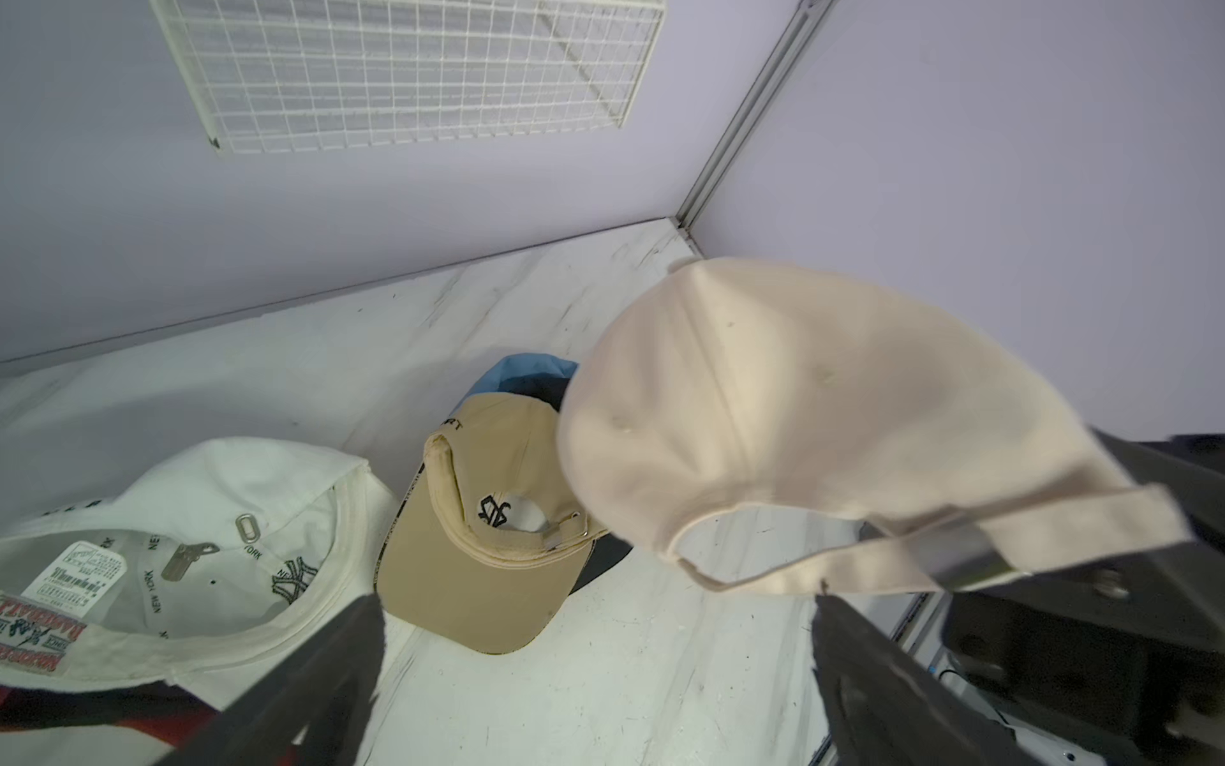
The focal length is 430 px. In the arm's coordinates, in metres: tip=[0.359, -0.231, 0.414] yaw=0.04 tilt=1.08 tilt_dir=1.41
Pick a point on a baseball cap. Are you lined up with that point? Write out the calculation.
Baseball cap: pixel (772, 384)
Where the gripper would land, going straight down: (460, 666)
Offset right in the picture ≈ 0.067 m
Offset up in the picture ≈ 0.074 m
Picture right, in the arm's axes = (cos(yaw), sin(yaw)) = (cos(0.04), sin(0.04)) = (0.999, 0.040)
Picture up, in the arm's axes = (-sin(yaw), cos(yaw)) = (-0.040, 0.999)
Move = offset right × picture right + offset up × picture up = 0.067 × (0.999, 0.040) + 0.074 × (-0.040, 0.999) = (0.064, 0.077) m
Target = tip + move = (0.359, -0.231) + (0.064, 0.077) = (0.423, -0.154) m
Length of the move = √(0.064² + 0.077²) = 0.100 m
Lined up (within 0.02 m)? 0.100 ≥ 0.02, so no
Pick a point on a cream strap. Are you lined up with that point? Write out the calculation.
Cream strap: pixel (1074, 530)
Where the gripper would land, going straight down: (460, 666)
Offset right in the picture ≈ 0.129 m
Offset up in the picture ≈ 0.022 m
Picture right, in the arm's axes = (cos(yaw), sin(yaw)) = (cos(0.04), sin(0.04)) = (0.999, 0.040)
Picture up, in the arm's axes = (-sin(yaw), cos(yaw)) = (-0.040, 0.999)
Move = offset right × picture right + offset up × picture up = 0.129 × (0.999, 0.040) + 0.022 × (-0.040, 0.999) = (0.128, 0.027) m
Target = tip + move = (0.359, -0.231) + (0.128, 0.027) = (0.487, -0.204) m
Length of the move = √(0.128² + 0.027²) = 0.131 m
Lined up (within 0.02 m)? 0.131 ≥ 0.02, so no
